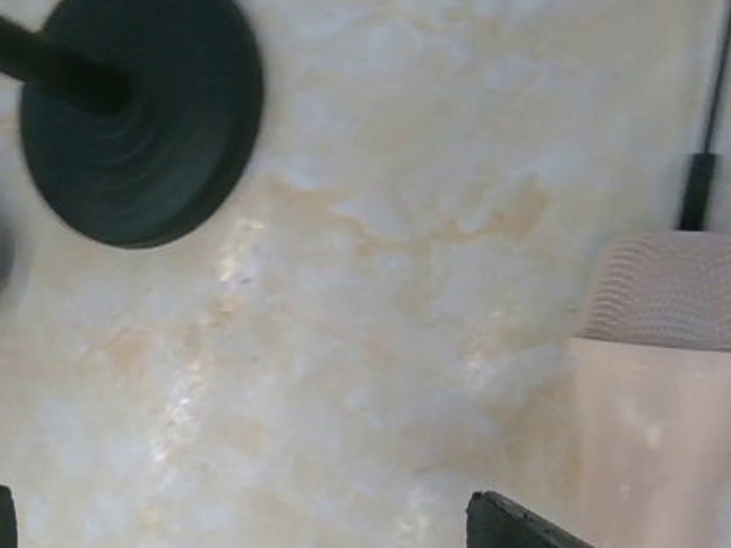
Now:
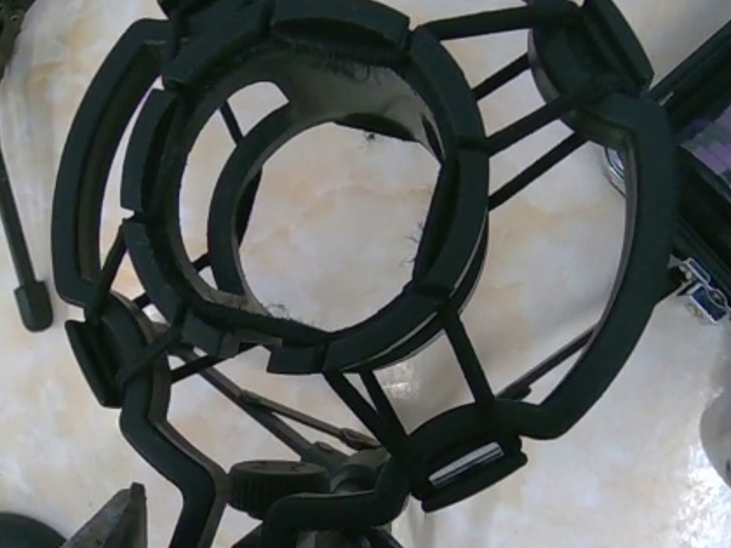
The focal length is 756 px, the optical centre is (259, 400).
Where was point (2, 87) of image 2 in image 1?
out of view
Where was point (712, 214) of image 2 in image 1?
out of view
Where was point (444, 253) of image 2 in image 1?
moved
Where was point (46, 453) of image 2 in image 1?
out of view
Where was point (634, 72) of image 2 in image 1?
out of view
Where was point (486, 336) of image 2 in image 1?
out of view
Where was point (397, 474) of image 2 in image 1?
out of view
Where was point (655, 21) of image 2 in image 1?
out of view
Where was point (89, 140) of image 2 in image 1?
out of view
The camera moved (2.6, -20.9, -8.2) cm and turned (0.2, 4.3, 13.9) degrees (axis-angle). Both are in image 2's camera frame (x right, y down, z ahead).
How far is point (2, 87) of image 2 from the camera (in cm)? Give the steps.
In image 1: out of view, so can't triangulate
Depth by eye ≈ 33.6 cm
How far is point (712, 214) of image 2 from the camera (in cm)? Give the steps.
In image 1: out of view, so can't triangulate
Depth by eye ≈ 21.8 cm
